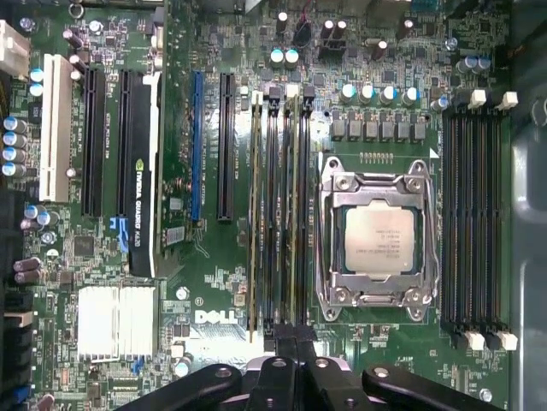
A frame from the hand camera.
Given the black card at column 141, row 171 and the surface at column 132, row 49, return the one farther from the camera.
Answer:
surface at column 132, row 49
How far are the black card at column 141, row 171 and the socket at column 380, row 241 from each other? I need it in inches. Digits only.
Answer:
5.6
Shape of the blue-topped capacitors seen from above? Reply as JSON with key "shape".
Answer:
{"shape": "round"}
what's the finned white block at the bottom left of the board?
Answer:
a heatsink
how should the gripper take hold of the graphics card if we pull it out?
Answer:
Release any slot latch first, then grip the card by its edges and pull it straight out of the slot without twisting.
